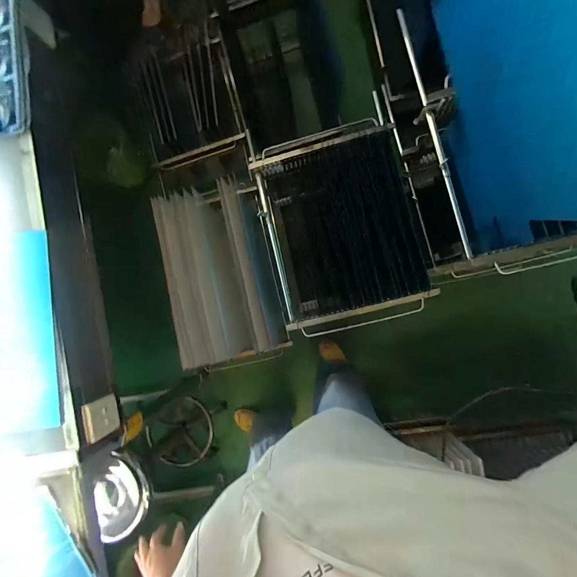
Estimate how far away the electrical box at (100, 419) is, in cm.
68.9
